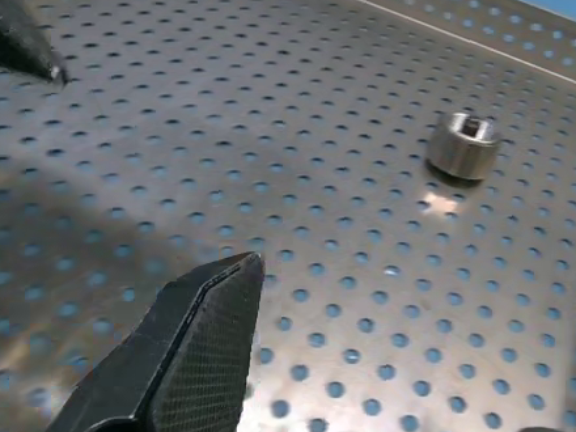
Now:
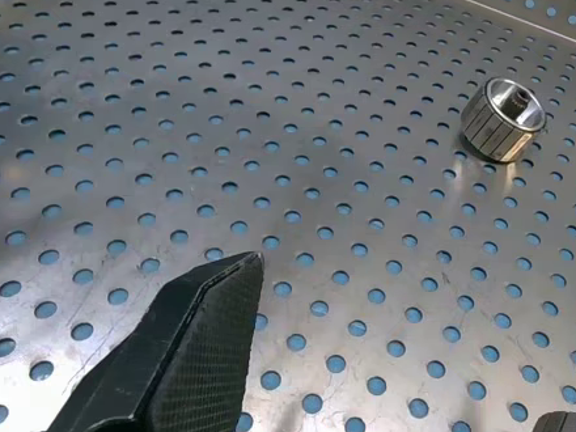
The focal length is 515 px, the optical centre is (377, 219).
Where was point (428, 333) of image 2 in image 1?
[414, 356]
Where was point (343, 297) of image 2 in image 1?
[336, 328]
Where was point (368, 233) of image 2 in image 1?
[354, 266]
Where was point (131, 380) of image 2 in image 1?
on the gripper
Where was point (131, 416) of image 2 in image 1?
on the gripper
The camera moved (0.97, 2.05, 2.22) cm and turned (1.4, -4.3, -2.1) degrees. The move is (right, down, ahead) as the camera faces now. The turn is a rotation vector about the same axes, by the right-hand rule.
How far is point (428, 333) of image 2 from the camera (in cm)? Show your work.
Match in image 1: (414, 356)
Lens distortion: small
Corrected for the turn = (414, 356) rotated by (-1.4, 4.3, 2.1) degrees = (448, 373)
Shift in y = 373 - 333 = 40 px
Pixels from centre = 373 - 219 = 154 px
Depth = (focal length * move down - pixels from centre * move ahead) / shift = (515 * 2.05 - 154 * 2.22) / 40 = (1055.75 - 341.88) / 40 = 713.87 / 40 = 17.8 cm
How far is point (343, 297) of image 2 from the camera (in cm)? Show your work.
Match in image 1: (336, 328)
Lens distortion: small
Corrected for the turn = (336, 328) rotated by (-1.4, 4.3, 2.1) degrees = (370, 340)
Shift in y = 340 - 297 = 43 px
Pixels from centre = 340 - 219 = 121 px
Depth = (focal length * move down - pixels from centre * move ahead) / shift = (515 * 2.05 - 121 * 2.22) / 43 = (1055.75 - 268.62) / 43 = 787.13 / 43 = 18.3 cm
